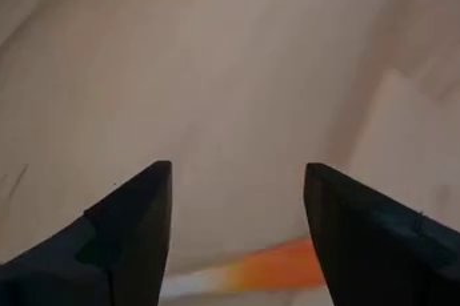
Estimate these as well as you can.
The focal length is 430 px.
Query: how much further does the gripper need to advance to be level with the orange handle at (271, 264)
(A) 63 millimeters
(B) 37 millimeters
Result: (B) 37 millimeters
Query: Could you tell me the side and height adjustment to line the gripper up with the orange handle at (271, 264)?
(A) 15 millimeters to the right, then 55 millimeters up
(B) 15 millimeters to the right, then 55 millimeters down
Result: (B) 15 millimeters to the right, then 55 millimeters down
